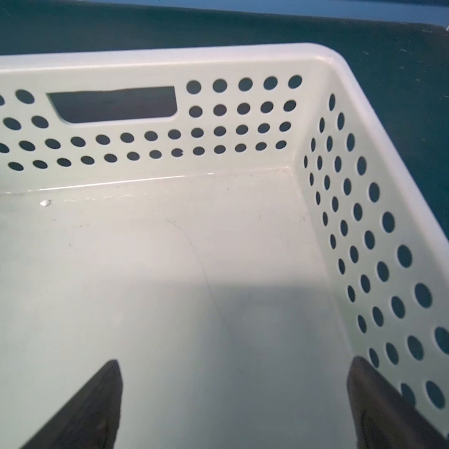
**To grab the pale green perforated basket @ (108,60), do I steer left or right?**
Left

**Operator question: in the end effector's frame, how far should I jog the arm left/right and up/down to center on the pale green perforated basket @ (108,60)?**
Left: 6.4 cm, then up: 9.4 cm

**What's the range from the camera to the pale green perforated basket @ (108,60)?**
Approximately 14.3 cm

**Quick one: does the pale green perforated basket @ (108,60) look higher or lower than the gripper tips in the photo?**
Higher

